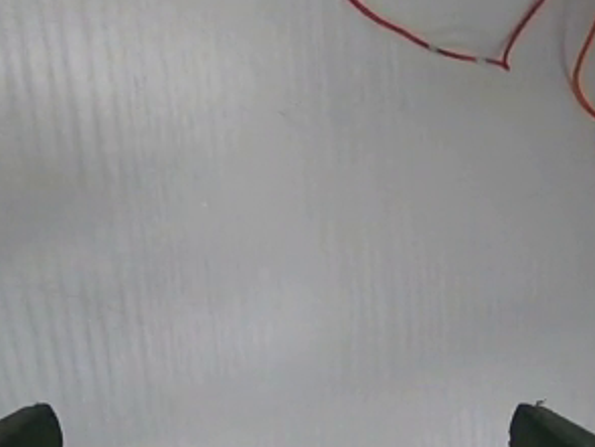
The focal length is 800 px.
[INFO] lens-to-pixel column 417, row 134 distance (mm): 252
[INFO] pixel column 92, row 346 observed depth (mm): 214
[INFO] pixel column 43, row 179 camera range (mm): 201
